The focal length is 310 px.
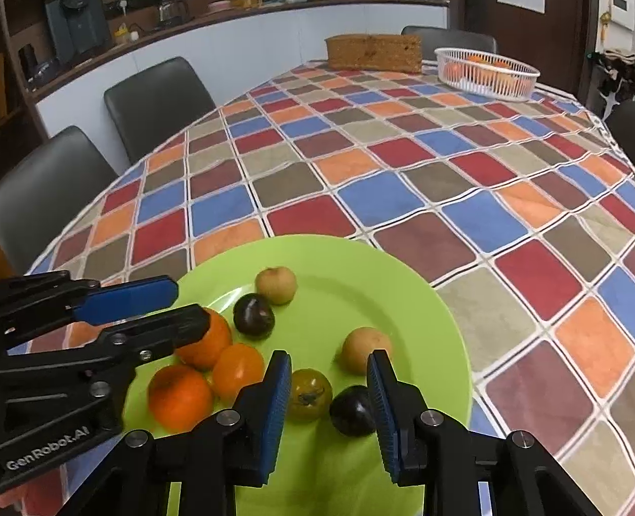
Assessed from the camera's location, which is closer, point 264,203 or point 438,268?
point 438,268

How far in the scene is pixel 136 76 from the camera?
0.785 m

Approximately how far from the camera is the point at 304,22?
4.986 ft

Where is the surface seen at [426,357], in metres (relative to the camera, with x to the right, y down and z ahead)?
(0.063, 0.057, 0.166)

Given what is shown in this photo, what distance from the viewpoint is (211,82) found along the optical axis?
112.7 cm

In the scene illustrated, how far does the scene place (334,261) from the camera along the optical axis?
0.227m

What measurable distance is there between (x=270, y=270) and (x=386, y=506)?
161 millimetres

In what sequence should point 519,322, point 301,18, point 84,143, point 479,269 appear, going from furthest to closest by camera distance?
point 301,18, point 84,143, point 479,269, point 519,322

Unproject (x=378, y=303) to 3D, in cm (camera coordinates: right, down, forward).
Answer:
(4.0, 3.0, 20.0)

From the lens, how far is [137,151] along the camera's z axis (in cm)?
82.9

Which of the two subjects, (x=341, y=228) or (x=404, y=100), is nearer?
(x=341, y=228)

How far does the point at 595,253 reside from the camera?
21.7cm

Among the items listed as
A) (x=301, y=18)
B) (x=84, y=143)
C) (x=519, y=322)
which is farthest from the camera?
(x=301, y=18)

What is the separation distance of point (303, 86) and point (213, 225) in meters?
0.518

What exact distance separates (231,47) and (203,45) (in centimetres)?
18.1

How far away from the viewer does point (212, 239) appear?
11.45 inches

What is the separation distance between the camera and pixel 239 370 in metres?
0.159

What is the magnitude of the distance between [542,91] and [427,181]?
2.329 feet

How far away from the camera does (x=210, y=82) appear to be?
1123 millimetres

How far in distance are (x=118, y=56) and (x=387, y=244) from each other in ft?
3.593

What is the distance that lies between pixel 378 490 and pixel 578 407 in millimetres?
144

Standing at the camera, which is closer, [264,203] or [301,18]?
[264,203]

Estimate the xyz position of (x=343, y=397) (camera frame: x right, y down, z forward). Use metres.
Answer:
(0.013, 0.071, 0.147)
